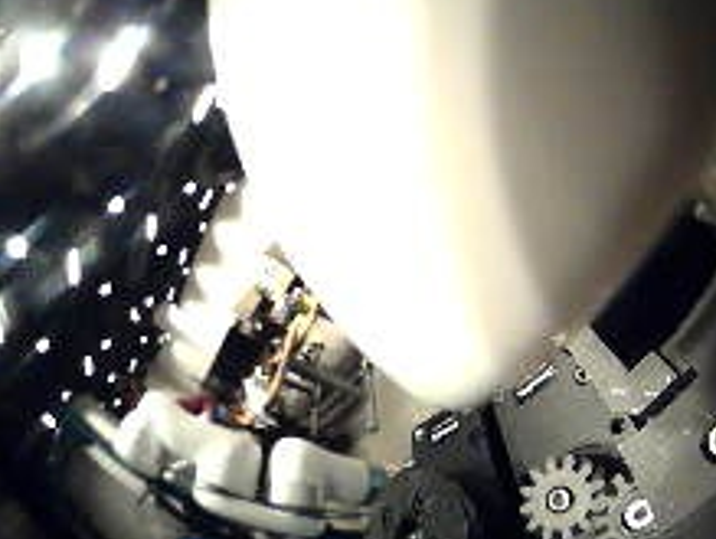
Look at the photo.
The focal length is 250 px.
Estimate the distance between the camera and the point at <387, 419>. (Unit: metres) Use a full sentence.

The point at <387, 419> sits 1.84 m from the camera.

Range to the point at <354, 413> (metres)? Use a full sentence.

The point at <354, 413> has a depth from the camera of 2.25 m.

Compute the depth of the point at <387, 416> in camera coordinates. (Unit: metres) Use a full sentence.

The point at <387, 416> is at a depth of 1.87 m.

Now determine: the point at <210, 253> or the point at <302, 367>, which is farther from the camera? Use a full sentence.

Of the point at <210, 253> and the point at <302, 367>, the one with the larger depth is the point at <210, 253>.

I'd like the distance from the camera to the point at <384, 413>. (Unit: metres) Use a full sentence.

The point at <384, 413> is at a depth of 1.92 m.

